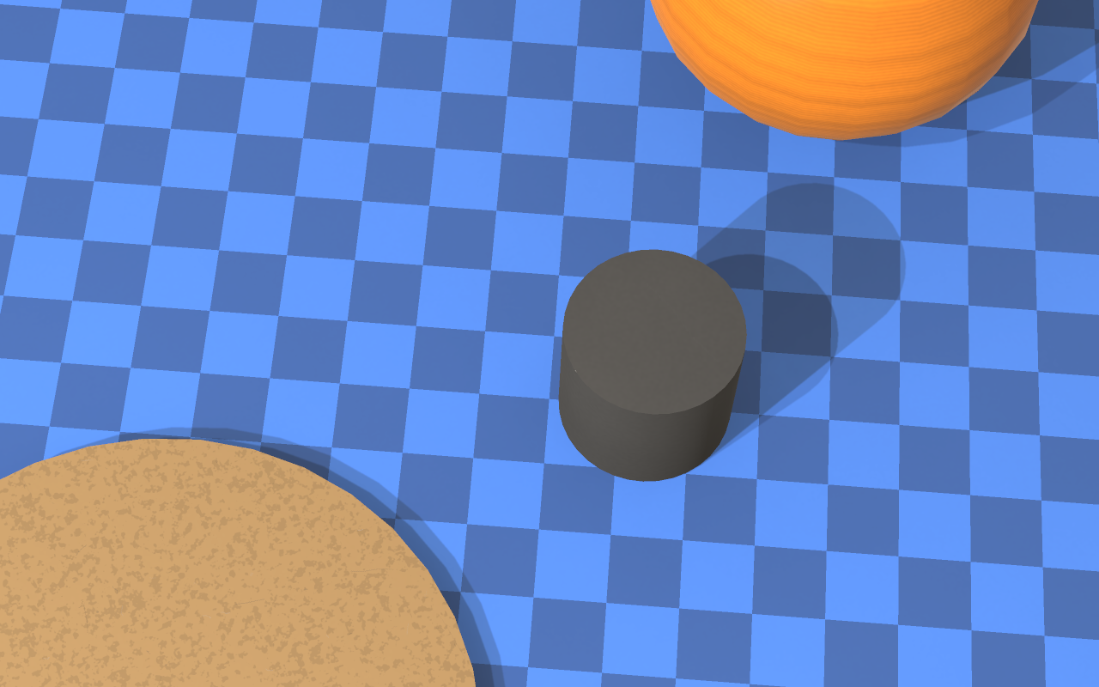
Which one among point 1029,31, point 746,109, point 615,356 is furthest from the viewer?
point 1029,31

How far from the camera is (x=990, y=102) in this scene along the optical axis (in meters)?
0.397

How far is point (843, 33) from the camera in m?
0.349

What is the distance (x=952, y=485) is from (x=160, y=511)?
0.406 feet

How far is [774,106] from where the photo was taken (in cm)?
36.5

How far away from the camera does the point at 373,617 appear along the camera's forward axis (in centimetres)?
35.0

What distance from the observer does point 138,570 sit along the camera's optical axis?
35.3 cm

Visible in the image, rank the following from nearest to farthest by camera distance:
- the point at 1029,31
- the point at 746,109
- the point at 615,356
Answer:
1. the point at 615,356
2. the point at 746,109
3. the point at 1029,31

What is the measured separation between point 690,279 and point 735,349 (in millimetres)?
13

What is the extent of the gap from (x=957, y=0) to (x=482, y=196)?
86mm

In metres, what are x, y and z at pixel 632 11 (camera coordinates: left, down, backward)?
(-0.014, -0.058, -0.404)

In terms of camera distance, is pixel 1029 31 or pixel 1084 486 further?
pixel 1029 31

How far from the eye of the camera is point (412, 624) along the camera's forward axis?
350mm

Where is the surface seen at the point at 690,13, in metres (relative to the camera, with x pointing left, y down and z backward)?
(-0.022, -0.051, -0.361)

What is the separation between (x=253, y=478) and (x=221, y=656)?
0.095ft

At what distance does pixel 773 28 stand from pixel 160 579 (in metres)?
0.125

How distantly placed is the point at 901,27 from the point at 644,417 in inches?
2.77

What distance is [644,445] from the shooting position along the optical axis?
352 mm

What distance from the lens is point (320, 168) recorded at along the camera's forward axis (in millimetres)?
389

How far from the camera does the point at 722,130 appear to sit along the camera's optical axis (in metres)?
0.394

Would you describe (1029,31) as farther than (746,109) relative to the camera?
Yes

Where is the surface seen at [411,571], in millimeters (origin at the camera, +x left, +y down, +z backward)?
(21, 35, -353)

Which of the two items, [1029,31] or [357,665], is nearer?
[357,665]
